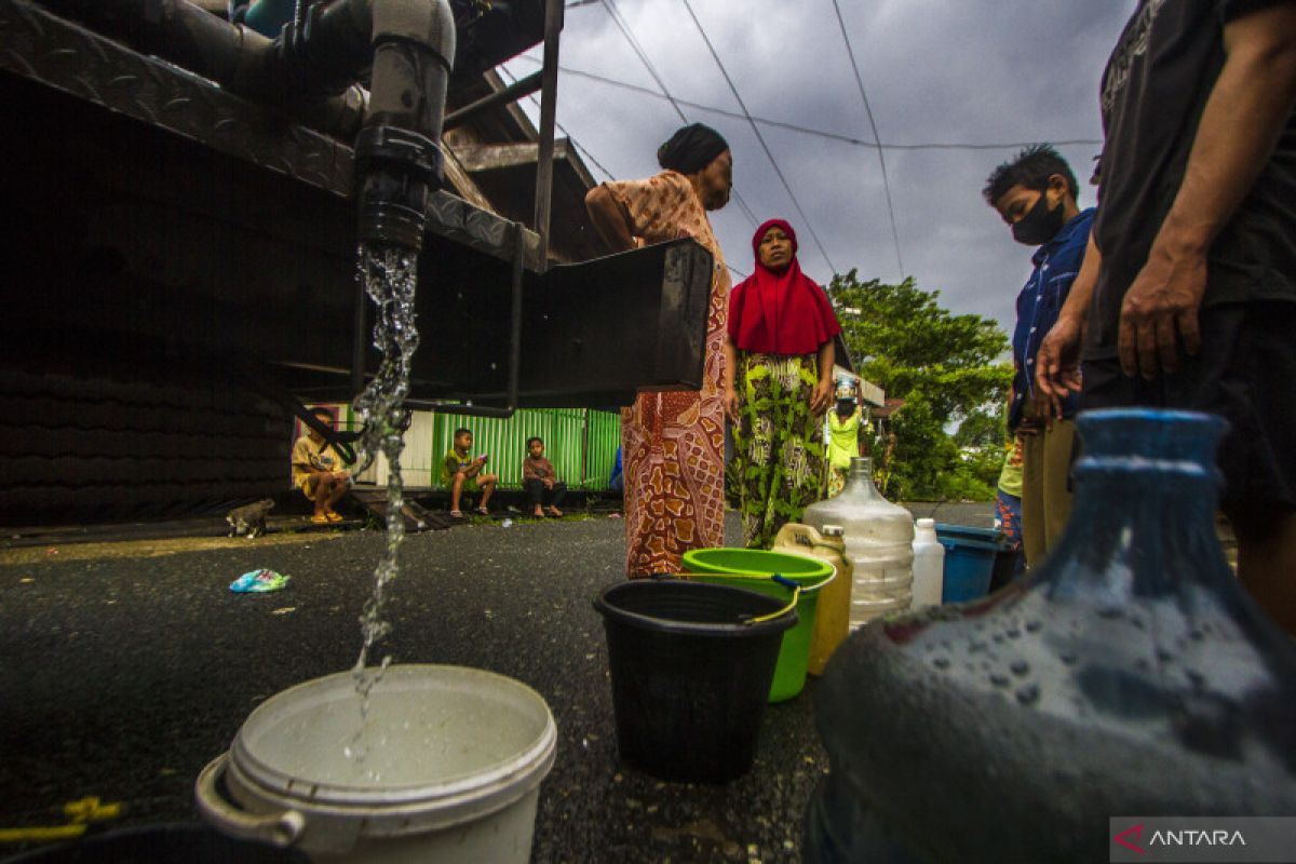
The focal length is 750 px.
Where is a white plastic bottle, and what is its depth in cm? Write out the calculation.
Pixel: (869, 543)
Endpoints: (850, 460), (889, 611)
Span in pixels = √((889 − 850)² + (611 − 460)²) = 156 px
Physical span ≈ 39.7 cm
Depth = focal length × physical span ÷ span in pixels = 750 × 39.7 ÷ 156 = 190.9 cm
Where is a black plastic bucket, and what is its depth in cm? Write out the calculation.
Pixel: (689, 674)
Endpoints: (689, 583), (689, 780)
Span in pixels = 780 − 583 = 197 px
Physical span ≈ 30.4 cm
Depth = focal length × physical span ÷ span in pixels = 750 × 30.4 ÷ 197 = 115.7 cm
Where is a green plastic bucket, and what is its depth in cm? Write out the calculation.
Pixel: (763, 583)
Endpoints: (733, 548), (809, 661)
Span in pixels = √((809 − 733)² + (661 − 548)²) = 136 px
Physical span ≈ 26.7 cm
Depth = focal length × physical span ÷ span in pixels = 750 × 26.7 ÷ 136 = 147.2 cm
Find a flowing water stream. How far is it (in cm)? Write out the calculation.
Pixel: (385, 434)
Endpoints: (362, 757), (393, 247)
Span in pixels = √((393 − 362)² + (757 − 247)²) = 511 px
Physical span ≈ 71.8 cm
Depth = focal length × physical span ÷ span in pixels = 750 × 71.8 ÷ 511 = 105.4 cm
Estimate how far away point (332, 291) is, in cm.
130.0
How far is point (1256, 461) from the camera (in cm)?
89.3
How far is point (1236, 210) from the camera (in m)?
0.931
